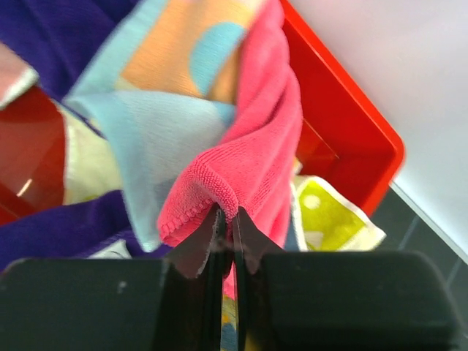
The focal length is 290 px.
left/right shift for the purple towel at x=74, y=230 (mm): 101 to the left
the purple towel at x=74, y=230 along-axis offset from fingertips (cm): 1
